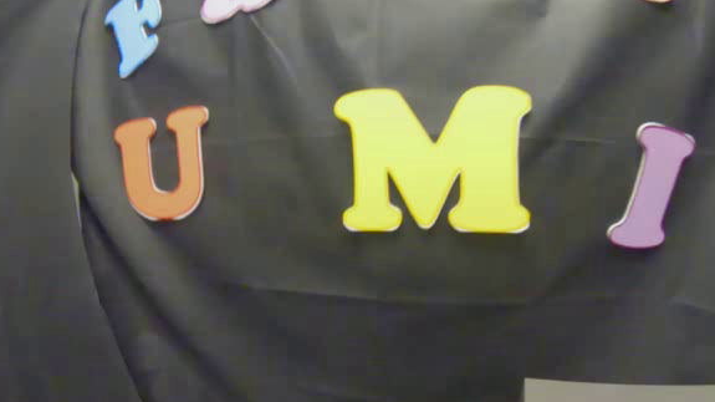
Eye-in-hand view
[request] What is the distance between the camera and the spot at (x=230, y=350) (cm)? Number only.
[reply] 99.7
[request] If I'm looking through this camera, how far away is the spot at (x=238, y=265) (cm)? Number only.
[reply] 92.2
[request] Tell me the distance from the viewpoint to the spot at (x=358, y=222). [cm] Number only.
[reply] 79.8
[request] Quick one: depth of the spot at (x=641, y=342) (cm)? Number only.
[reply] 66.7
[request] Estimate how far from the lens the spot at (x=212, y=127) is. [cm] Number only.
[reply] 88.1
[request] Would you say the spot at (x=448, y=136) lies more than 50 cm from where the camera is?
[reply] yep
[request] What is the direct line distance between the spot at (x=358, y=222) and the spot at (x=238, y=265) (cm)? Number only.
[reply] 33.9
